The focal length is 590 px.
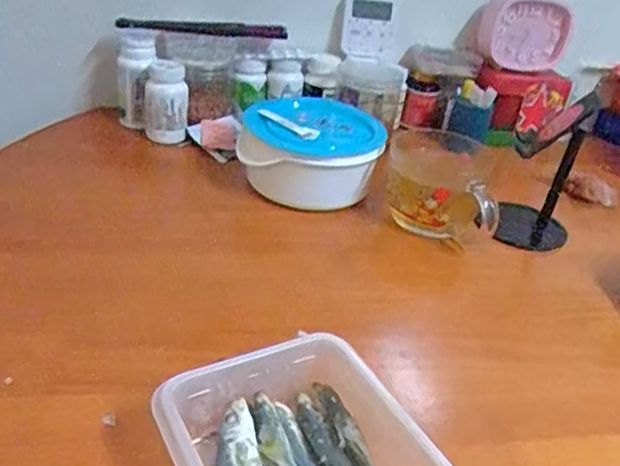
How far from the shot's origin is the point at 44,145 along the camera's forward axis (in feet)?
2.354

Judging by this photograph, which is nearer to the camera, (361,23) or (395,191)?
(395,191)

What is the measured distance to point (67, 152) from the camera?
72.1 cm

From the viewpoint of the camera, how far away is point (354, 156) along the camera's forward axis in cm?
61.7

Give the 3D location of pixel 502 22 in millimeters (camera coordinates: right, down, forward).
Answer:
(271, -296, 837)

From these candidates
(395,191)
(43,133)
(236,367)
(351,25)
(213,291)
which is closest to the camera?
(236,367)

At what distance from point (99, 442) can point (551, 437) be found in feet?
0.982

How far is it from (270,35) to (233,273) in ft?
1.333

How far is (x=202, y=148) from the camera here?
0.762m

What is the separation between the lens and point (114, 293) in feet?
1.622

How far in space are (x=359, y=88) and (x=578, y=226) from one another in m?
0.329

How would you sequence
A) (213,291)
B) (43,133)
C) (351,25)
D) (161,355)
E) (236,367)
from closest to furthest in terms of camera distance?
1. (236,367)
2. (161,355)
3. (213,291)
4. (43,133)
5. (351,25)

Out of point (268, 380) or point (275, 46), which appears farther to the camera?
point (275, 46)

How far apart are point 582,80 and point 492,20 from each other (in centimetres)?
21.4

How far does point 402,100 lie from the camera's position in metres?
0.878

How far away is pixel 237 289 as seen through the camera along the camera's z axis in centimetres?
51.5

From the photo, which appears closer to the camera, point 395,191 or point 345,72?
point 395,191

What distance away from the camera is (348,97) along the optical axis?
80.8cm

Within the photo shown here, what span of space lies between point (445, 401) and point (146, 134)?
0.502 m

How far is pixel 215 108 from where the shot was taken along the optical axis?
0.803m

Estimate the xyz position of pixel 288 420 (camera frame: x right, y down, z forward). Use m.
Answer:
(-0.014, 0.117, 0.370)

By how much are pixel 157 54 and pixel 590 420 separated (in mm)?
627

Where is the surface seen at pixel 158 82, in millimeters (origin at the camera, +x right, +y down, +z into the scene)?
(-185, -183, 723)
